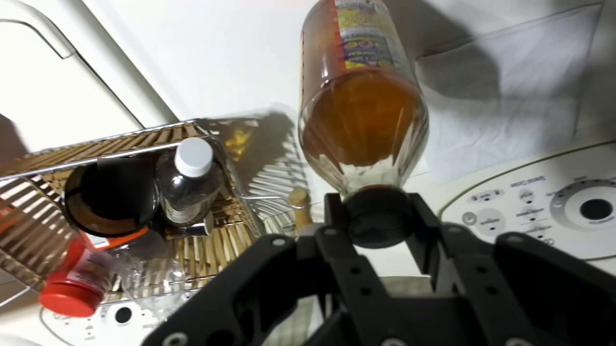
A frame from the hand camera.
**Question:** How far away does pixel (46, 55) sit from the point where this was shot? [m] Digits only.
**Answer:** 0.355

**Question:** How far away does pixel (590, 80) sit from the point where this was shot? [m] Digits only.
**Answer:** 0.411

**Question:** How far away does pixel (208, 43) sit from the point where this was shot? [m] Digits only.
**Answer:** 0.360

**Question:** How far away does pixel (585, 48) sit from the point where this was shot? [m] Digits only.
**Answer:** 0.349

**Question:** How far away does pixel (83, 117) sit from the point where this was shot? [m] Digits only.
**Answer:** 0.411

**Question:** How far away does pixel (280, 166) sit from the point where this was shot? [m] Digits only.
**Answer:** 0.487

